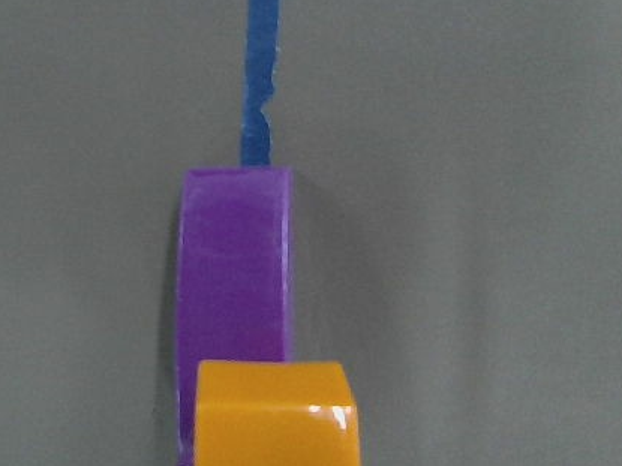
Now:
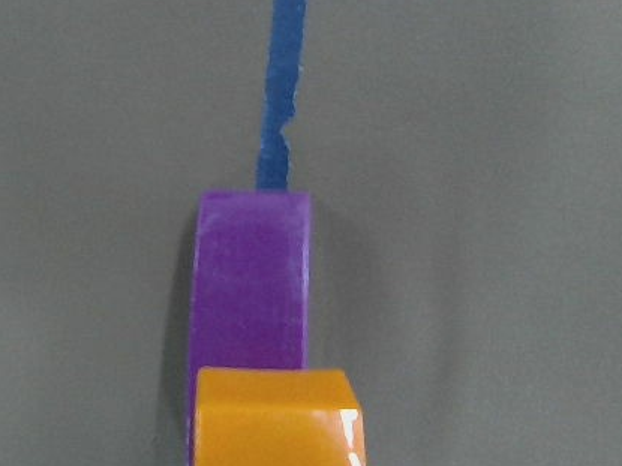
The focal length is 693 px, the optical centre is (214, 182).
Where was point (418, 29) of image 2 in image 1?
[391, 5]
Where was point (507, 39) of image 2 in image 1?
[478, 10]
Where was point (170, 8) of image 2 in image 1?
out of view
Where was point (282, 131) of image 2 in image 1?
[262, 109]
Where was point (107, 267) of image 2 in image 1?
[101, 252]
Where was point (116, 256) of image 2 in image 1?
[109, 241]
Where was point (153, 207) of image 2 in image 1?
[143, 191]
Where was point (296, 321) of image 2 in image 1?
[279, 292]
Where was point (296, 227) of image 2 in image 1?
[276, 201]
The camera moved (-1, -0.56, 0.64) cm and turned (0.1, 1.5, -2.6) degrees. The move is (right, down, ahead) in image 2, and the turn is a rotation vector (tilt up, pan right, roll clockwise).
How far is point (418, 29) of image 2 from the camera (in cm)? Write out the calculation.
Same point in image 1: (391, 5)
Lens distortion: small
With the camera's turn undone = (391, 5) rotated by (-0.1, -1.5, 2.6) degrees = (379, 15)
Parallax in x = 379 - 418 = -39 px
Pixels from centre = 379 - 214 = 165 px
Depth = (focal length * move right - pixels from centre * move ahead) / parallax = (693 * (-1) - 165 * 0.64) / (-39) = (-693 - 105.6) / (-39) = -798.6 / (-39) = 20.5 cm
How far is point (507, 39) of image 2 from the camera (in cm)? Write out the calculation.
Same point in image 1: (478, 10)
Lens distortion: small
With the camera's turn undone = (478, 10) rotated by (-0.1, -1.5, 2.6) degrees = (465, 25)
Parallax in x = 465 - 507 = -42 px
Pixels from centre = 465 - 214 = 251 px
Depth = (focal length * move right - pixels from centre * move ahead) / parallax = (693 * (-1) - 251 * 0.64) / (-42) = (-693 - 160.64) / (-42) = -853.64 / (-42) = 20.3 cm
